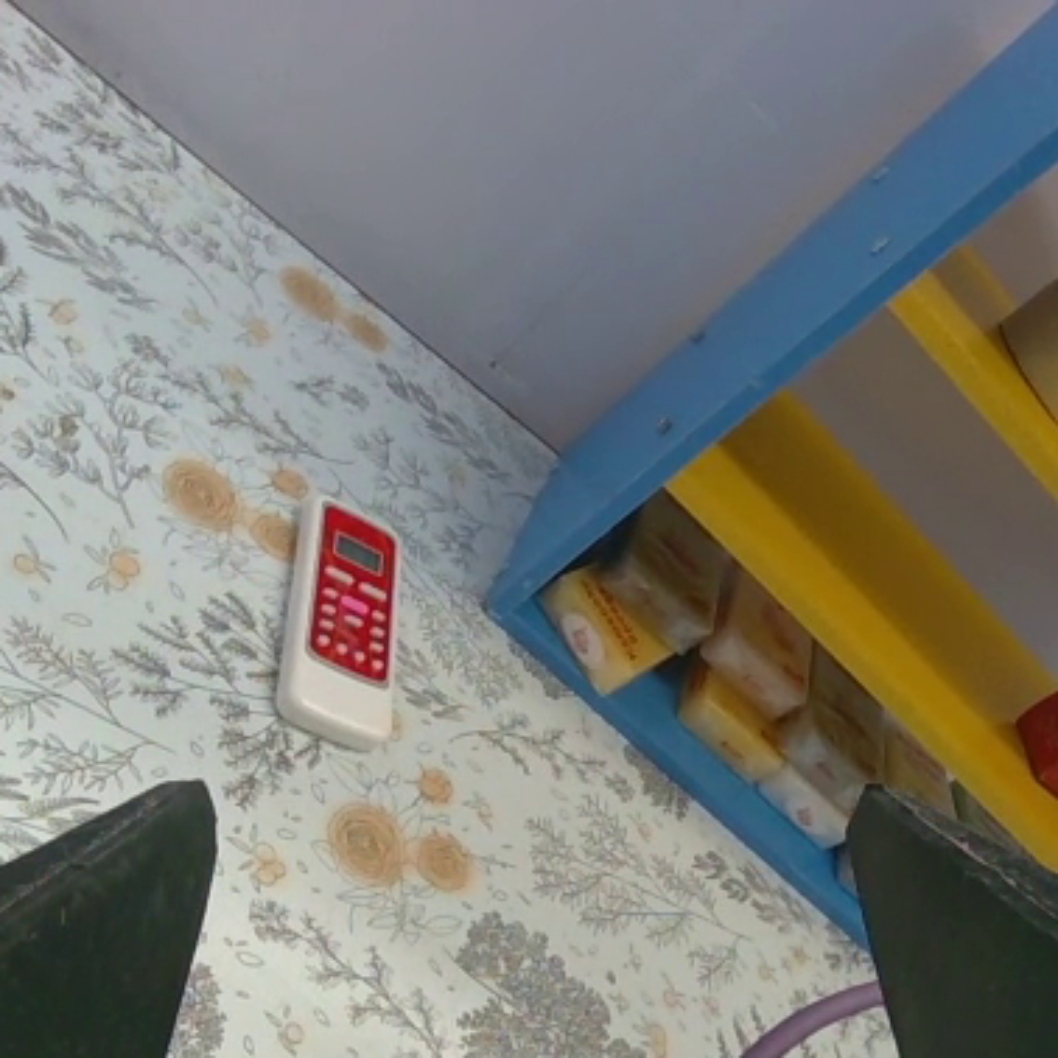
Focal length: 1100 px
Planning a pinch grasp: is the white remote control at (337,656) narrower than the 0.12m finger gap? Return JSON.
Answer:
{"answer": true}
